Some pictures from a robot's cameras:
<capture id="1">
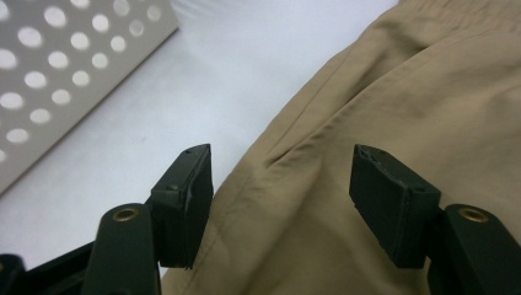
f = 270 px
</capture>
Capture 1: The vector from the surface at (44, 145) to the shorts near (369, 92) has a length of 186 millimetres.
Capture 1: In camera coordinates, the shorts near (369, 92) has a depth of 130 millimetres.
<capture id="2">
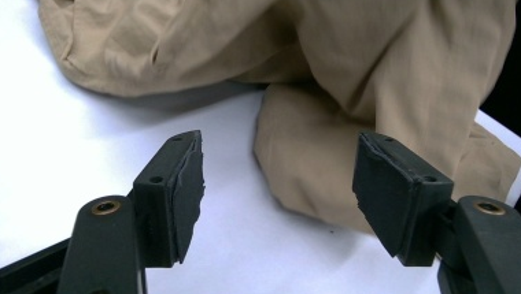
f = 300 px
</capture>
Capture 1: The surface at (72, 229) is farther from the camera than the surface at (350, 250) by 45 millimetres.
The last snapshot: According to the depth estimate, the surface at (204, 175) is 222 millimetres from the camera.
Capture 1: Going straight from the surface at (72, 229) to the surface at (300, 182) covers 125 millimetres.
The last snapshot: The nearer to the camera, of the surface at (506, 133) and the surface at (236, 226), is the surface at (236, 226).
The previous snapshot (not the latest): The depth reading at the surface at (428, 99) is 124 millimetres.
